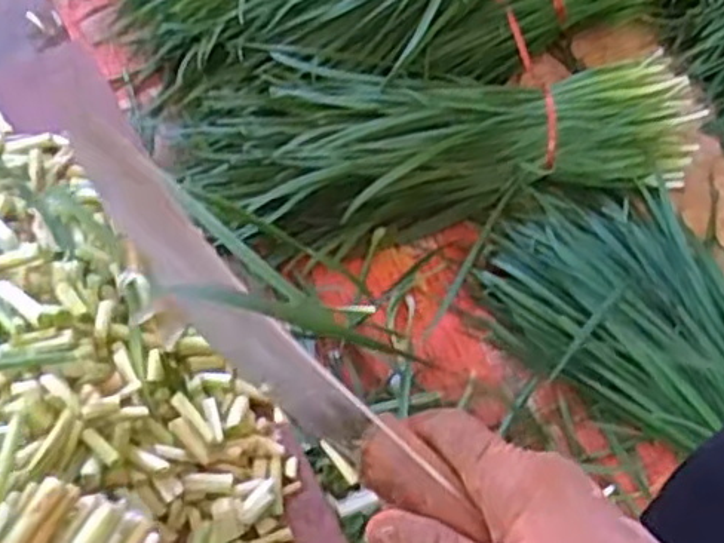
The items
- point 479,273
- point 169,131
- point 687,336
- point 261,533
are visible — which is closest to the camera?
point 261,533

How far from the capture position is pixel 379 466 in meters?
0.364

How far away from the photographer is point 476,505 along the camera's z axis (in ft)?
1.167

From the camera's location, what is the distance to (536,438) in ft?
2.747

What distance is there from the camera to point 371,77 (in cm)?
94.0

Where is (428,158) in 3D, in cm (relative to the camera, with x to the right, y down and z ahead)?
(6.4, -10.9, 88.3)

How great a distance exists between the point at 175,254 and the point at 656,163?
0.700 m

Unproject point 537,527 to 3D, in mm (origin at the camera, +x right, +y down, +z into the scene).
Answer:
(63, 91, 327)

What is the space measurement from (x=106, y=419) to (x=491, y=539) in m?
0.216

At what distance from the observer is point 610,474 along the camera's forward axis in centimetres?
82.7

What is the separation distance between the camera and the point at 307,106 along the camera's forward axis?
0.909 metres

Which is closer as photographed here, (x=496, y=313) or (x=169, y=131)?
(x=496, y=313)

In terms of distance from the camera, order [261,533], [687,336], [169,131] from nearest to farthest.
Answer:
[261,533]
[687,336]
[169,131]

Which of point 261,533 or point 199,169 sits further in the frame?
point 199,169

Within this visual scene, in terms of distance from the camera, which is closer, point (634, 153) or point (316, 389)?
point (316, 389)

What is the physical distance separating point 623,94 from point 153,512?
2.202 ft

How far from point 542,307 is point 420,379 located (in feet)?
0.438

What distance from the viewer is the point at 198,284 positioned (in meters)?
0.384

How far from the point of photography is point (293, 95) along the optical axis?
0.926 metres

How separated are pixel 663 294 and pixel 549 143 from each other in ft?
0.645

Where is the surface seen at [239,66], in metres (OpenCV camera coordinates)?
(-0.126, -0.213, 0.954)

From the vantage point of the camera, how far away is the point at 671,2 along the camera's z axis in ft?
3.477

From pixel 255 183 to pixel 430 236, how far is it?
181 mm
